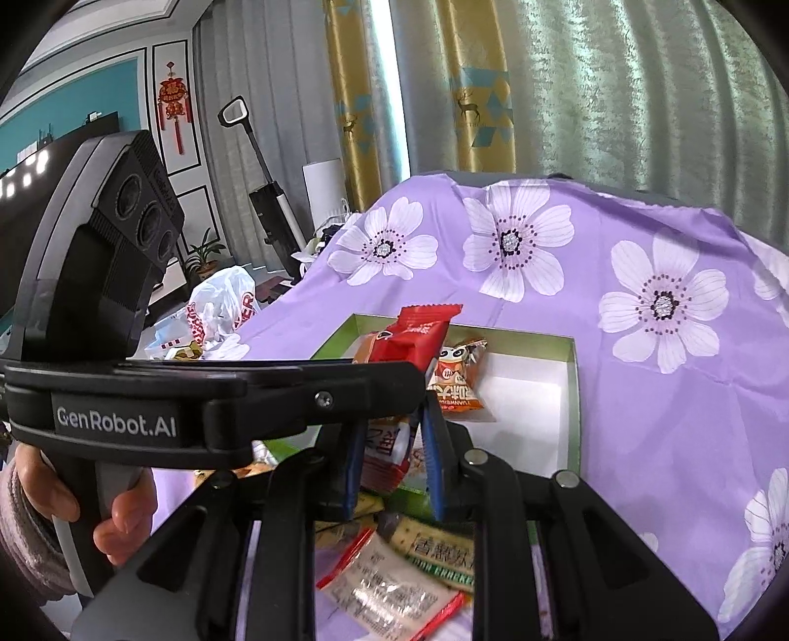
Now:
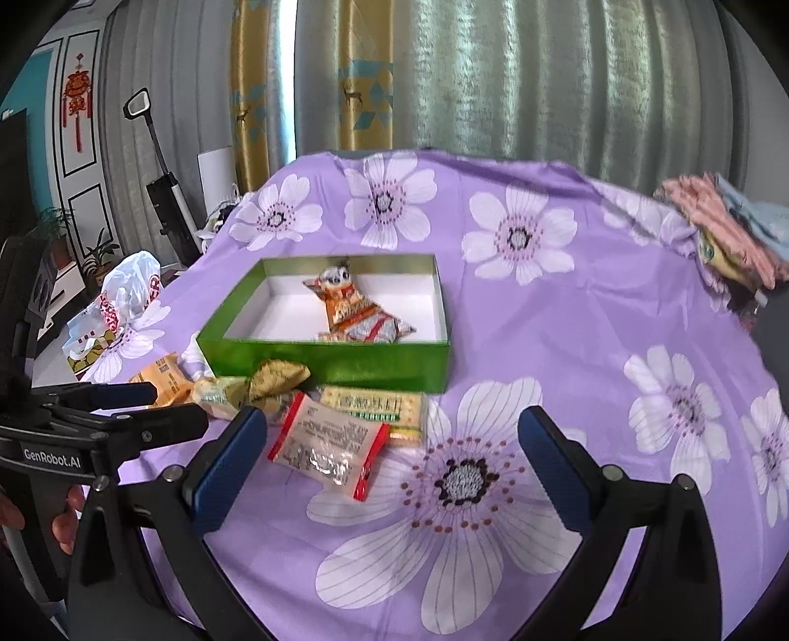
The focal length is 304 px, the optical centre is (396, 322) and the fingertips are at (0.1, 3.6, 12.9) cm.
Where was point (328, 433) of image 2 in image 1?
[389, 590]
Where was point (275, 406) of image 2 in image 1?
[334, 539]
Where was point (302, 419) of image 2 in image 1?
[362, 563]
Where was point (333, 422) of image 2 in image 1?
[399, 579]
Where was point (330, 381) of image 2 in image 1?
[411, 514]
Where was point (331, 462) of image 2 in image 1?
[383, 619]
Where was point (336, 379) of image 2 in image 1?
[420, 511]
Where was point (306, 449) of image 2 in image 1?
[358, 598]
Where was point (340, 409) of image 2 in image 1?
[413, 556]
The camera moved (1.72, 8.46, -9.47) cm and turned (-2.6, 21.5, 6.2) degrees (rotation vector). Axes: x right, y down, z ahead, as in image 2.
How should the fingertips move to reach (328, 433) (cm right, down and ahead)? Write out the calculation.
In image 1: (389, 590)
Lens distortion: too large to triangulate
Depth by eye ≈ 24.1 cm
Right of the camera ≈ -5.8 cm
Down from the camera ≈ 9.5 cm
Offset = (right, down, depth) - fingertips = (-5.8, 9.5, 24.1) - (0.1, 3.6, 12.9) = (-5.9, 5.9, 11.2) cm
Between the fingers? no
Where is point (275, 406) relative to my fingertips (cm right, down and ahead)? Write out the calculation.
In image 1: (334, 539)
Lens distortion: too large to triangulate
Depth by eye ≈ 25.6 cm
Right of the camera ≈ -11.1 cm
Down from the camera ≈ 7.7 cm
Offset = (right, down, depth) - fingertips = (-11.1, 7.7, 25.6) - (0.1, 3.6, 12.9) = (-11.2, 4.1, 12.7) cm
Between the fingers? no
